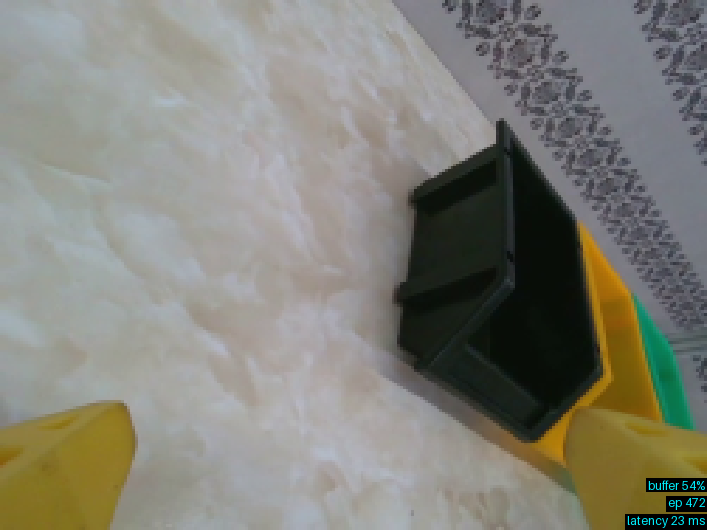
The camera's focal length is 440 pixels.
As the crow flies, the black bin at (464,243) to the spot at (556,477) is 23 cm.
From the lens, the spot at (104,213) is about 17 cm away.
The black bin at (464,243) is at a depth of 27 cm.
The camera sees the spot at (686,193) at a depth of 57 cm.
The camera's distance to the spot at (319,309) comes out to 23 cm.
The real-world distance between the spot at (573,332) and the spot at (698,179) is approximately 42 cm.
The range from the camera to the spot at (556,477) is 35 cm.
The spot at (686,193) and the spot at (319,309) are 59 cm apart.
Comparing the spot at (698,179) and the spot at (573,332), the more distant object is the spot at (698,179).
